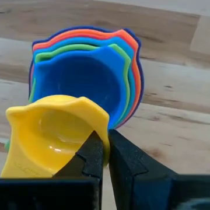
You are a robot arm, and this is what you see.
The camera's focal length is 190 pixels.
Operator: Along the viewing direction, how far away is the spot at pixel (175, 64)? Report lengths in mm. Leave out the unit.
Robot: 185
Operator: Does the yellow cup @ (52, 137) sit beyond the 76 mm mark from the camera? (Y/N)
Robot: Y
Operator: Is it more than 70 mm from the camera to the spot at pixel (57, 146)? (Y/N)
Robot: Y
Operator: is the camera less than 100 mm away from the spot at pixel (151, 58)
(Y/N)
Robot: N
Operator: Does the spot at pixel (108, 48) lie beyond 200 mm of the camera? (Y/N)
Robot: N
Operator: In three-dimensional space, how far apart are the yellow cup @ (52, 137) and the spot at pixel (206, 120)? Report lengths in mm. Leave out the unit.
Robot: 166
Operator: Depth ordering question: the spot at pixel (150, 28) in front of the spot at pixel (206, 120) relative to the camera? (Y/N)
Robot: Y
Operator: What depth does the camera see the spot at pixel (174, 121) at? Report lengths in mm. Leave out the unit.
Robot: 211
